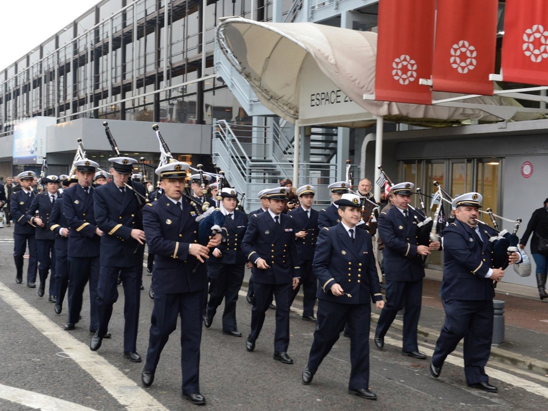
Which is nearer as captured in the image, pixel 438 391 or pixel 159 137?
pixel 438 391

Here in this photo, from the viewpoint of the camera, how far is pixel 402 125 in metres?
17.6

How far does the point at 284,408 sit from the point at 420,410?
1208mm

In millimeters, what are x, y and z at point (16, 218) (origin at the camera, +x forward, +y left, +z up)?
(12120, 4701, -243)

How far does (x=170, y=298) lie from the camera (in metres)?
6.12

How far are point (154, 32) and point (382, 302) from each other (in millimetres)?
28987

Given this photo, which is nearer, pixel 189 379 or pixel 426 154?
pixel 189 379

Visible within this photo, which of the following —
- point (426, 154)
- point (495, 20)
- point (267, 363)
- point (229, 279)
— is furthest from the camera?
point (426, 154)

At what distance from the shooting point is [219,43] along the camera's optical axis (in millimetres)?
16402

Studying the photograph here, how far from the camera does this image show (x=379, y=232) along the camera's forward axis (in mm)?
8297

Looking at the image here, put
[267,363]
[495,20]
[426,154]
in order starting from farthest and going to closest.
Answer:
[426,154], [495,20], [267,363]

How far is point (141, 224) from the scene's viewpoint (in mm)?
7783

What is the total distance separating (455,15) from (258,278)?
18.6ft

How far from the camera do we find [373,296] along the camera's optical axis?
6.57 meters

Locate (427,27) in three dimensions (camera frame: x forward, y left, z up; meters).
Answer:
(12.15, -2.76, 3.19)

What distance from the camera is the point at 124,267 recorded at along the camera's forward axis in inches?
289

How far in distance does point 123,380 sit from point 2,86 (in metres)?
66.2

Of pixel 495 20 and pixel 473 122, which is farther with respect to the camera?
pixel 473 122

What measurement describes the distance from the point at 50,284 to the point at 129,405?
5399mm

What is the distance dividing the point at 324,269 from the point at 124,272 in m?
2.33

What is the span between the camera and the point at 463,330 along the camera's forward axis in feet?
22.3

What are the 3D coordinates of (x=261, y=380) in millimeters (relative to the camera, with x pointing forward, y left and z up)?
(6639, 126, -1730)

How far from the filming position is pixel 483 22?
1086 centimetres
